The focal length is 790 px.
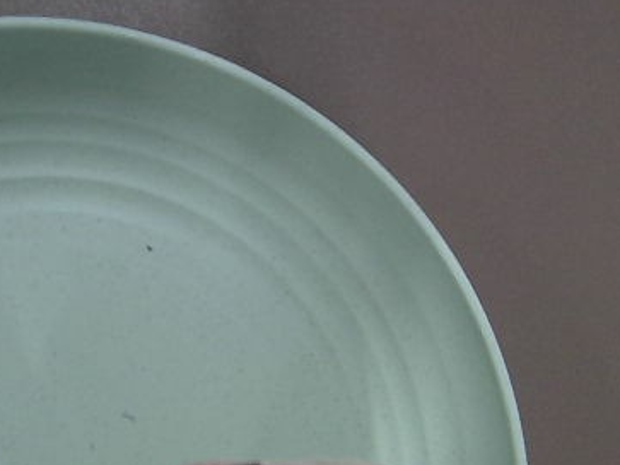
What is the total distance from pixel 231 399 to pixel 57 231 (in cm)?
6.2

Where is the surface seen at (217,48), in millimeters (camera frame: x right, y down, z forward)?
(-25, -50, 215)

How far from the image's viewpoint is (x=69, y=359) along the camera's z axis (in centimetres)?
19.1

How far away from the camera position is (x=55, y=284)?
0.19 m

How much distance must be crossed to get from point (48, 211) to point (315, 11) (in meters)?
0.09

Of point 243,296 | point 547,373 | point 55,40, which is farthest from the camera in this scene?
point 547,373

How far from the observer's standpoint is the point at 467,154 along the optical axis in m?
0.23

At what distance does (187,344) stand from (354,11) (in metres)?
0.10

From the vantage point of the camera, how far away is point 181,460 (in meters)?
0.20

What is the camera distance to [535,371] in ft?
0.74

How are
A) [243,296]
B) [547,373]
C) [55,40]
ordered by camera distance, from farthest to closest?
[547,373]
[243,296]
[55,40]

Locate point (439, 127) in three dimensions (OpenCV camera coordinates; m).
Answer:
(0.036, -0.029, 0.228)

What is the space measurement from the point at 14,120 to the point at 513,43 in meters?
0.14

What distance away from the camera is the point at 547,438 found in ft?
0.74

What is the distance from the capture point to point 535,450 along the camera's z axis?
22.4 cm

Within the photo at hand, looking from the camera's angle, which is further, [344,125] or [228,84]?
[344,125]

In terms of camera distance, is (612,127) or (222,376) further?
(612,127)

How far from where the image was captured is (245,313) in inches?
8.00

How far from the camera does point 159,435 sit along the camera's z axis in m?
0.19

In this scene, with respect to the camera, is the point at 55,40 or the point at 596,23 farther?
the point at 596,23

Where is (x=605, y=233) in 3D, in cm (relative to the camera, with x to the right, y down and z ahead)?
(8.5, 0.1, 23.7)

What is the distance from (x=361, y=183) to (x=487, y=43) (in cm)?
6.9

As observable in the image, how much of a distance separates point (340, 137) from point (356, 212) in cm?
1.9
